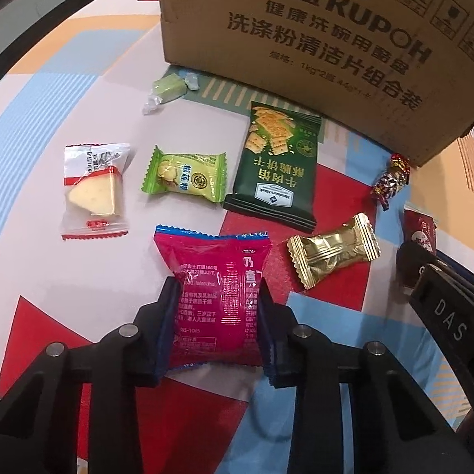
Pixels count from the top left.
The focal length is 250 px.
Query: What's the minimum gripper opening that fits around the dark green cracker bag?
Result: 4.5 cm
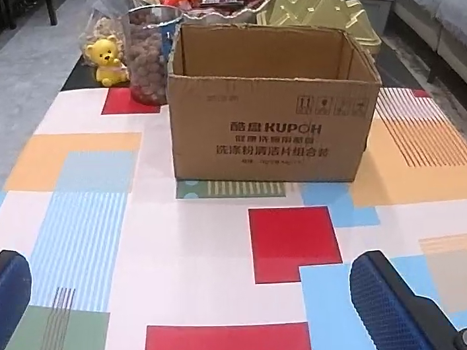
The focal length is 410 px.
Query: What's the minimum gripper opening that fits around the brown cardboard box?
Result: 22.8 cm
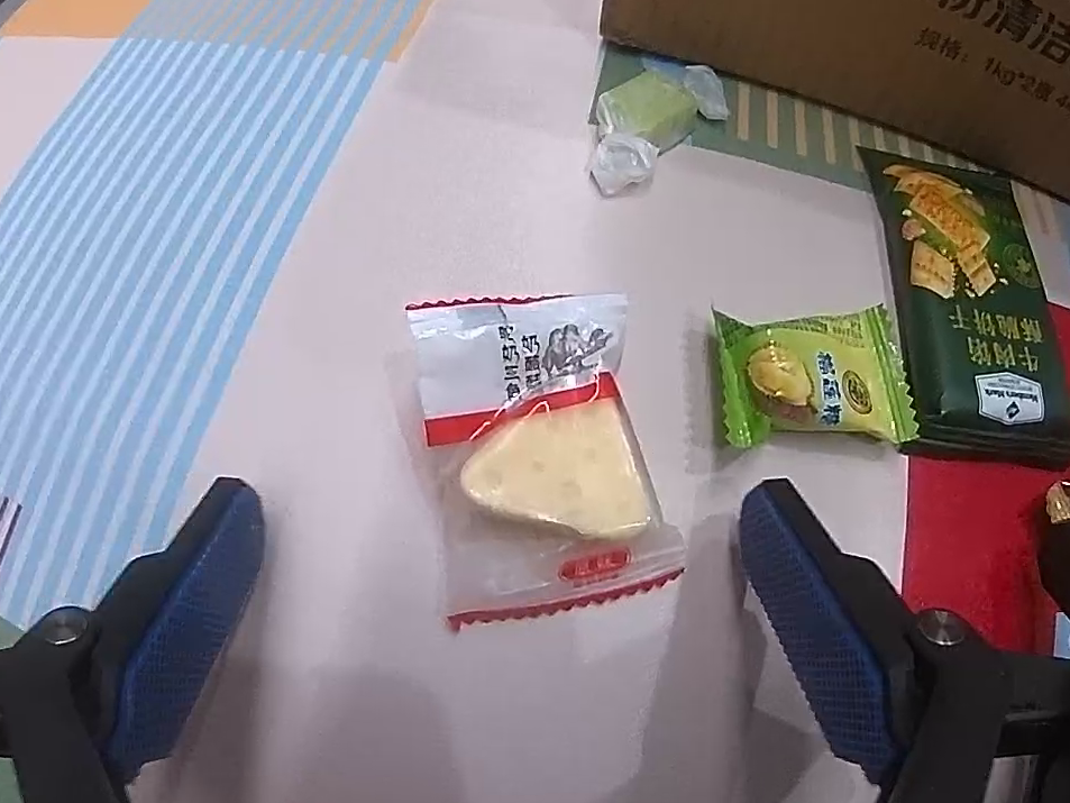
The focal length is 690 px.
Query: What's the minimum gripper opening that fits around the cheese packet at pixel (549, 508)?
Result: 3.6 cm
